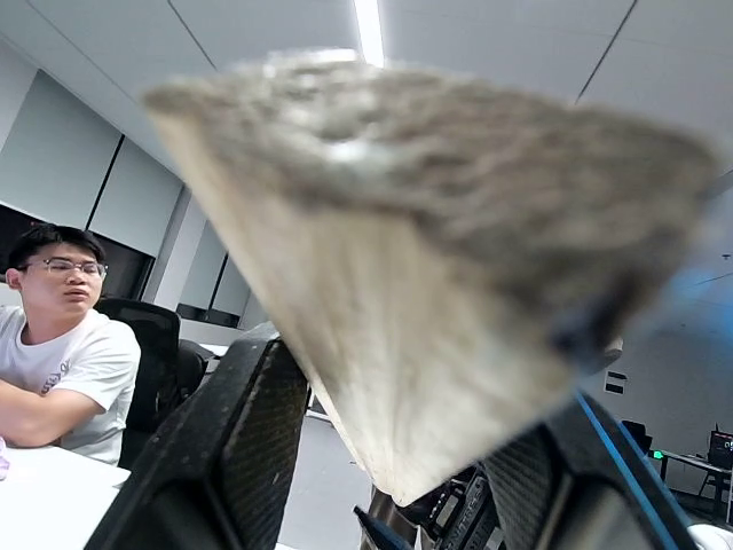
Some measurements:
Is the distance from the camera to pixel 464,180 greater than the distance to pixel 28,315? Answer yes or no.
no
Quick one: depth of pixel 118,331?
1060 mm
What's the range from the camera to pixel 6,329?
942 mm
Pixel 89,296: more than 2000 mm from the lens or not? Answer yes or no.
no
Which of the two, pixel 75,380 or pixel 546,330, is further from the camera?
pixel 75,380
